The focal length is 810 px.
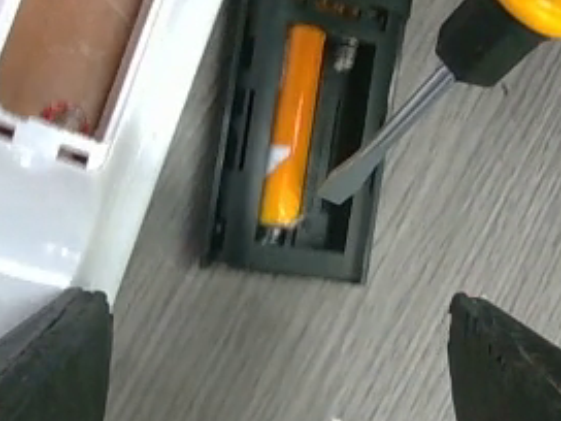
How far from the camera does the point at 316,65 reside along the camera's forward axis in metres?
0.17

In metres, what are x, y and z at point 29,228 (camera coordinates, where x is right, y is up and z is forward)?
(-0.044, -0.003, 0.142)

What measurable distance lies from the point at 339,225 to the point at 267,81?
0.04m

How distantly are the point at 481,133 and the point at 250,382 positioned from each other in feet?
0.28

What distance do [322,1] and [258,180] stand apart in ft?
0.13

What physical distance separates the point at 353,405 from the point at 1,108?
10.5 centimetres

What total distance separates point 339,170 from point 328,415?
0.195ft

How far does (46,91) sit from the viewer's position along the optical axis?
15.0 cm

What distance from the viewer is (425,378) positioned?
0.20 m

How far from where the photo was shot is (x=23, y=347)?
114 millimetres

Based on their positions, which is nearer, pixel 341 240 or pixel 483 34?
pixel 483 34

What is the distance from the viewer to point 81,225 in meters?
0.15

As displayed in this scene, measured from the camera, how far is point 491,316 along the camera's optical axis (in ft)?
0.42

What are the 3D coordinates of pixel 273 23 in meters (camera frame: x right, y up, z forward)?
(-0.001, 0.039, 0.168)

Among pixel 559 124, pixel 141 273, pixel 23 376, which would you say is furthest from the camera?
pixel 559 124

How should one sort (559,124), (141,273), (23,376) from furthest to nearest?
(559,124) > (141,273) > (23,376)

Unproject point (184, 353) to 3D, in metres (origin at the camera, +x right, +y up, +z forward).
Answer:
(-0.021, -0.031, 0.177)

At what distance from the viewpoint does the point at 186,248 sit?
0.573ft

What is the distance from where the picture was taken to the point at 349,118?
18.0 centimetres

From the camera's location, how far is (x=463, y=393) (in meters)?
0.14

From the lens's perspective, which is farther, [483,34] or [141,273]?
[141,273]

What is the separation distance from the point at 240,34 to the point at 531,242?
0.10 m
